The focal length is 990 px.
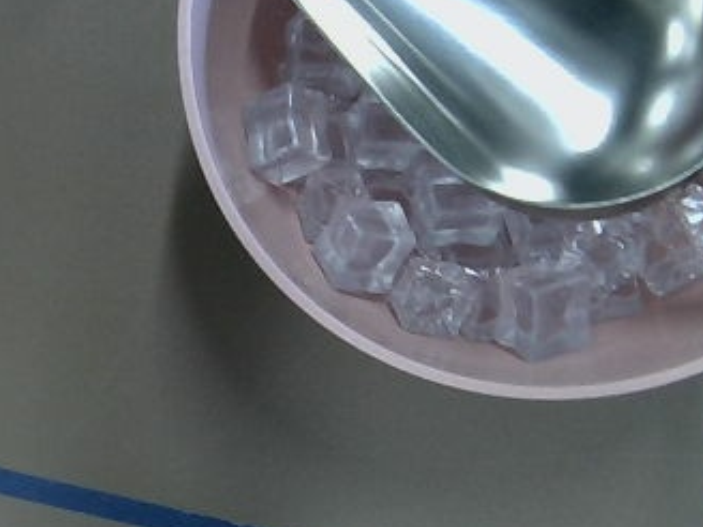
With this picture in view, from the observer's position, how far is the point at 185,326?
36.6 centimetres

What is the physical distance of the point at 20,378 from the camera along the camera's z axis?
1.190ft

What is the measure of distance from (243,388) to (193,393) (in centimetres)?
1.9

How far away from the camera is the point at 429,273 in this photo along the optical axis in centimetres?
31.9

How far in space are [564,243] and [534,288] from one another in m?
0.016

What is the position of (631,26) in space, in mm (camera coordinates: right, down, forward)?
(76, -65, 293)

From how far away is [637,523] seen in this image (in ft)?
1.204

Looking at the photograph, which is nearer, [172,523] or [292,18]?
[292,18]

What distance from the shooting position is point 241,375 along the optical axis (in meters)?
0.366

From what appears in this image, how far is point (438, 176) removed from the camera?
322mm

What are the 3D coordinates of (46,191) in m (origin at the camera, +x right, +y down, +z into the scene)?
(-0.115, -0.028, 0.367)

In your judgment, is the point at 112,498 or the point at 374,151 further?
the point at 112,498

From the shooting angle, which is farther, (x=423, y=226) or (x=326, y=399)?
(x=326, y=399)

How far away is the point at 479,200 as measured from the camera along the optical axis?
0.320 meters

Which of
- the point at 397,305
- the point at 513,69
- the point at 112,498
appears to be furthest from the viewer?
the point at 112,498

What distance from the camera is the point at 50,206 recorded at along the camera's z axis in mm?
367

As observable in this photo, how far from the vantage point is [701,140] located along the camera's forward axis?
0.271 meters

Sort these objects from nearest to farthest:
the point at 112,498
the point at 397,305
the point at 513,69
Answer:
1. the point at 513,69
2. the point at 397,305
3. the point at 112,498

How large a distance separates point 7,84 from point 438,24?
0.549ft

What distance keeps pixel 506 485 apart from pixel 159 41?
8.19 inches

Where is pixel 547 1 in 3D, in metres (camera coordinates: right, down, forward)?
(0.055, -0.075, 0.301)
